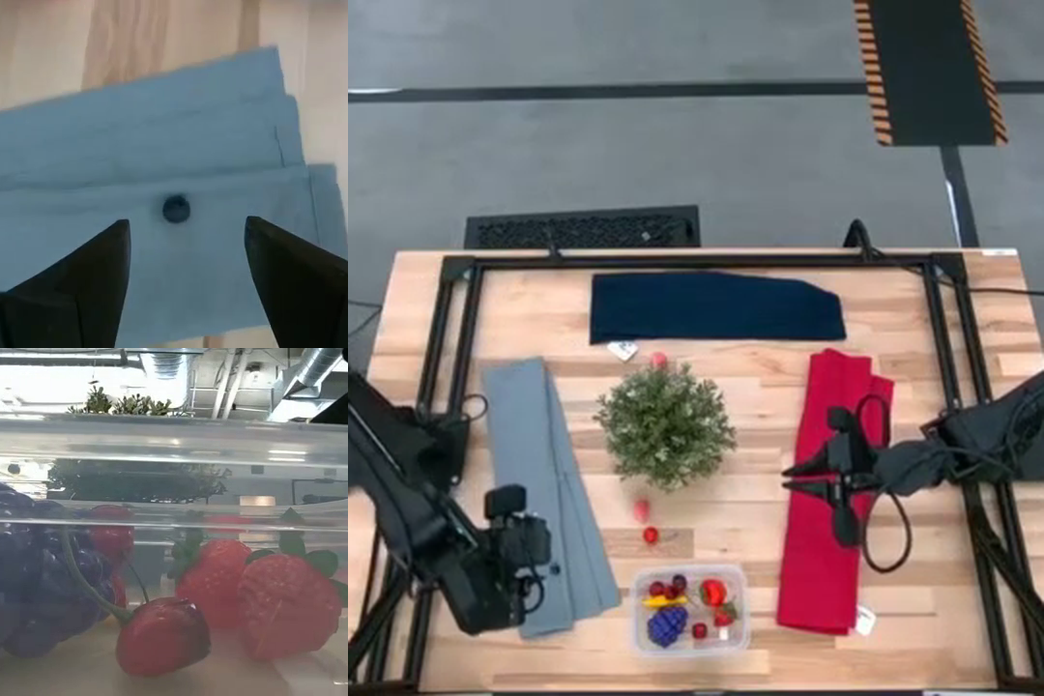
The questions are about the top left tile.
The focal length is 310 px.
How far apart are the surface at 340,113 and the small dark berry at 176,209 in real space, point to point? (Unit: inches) 4.7 inches
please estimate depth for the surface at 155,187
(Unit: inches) 7.0 inches
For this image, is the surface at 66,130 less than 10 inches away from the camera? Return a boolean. true
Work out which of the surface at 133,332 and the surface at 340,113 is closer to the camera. the surface at 133,332
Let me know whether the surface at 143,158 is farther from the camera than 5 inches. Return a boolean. true
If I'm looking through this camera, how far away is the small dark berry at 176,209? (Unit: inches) 6.8 inches
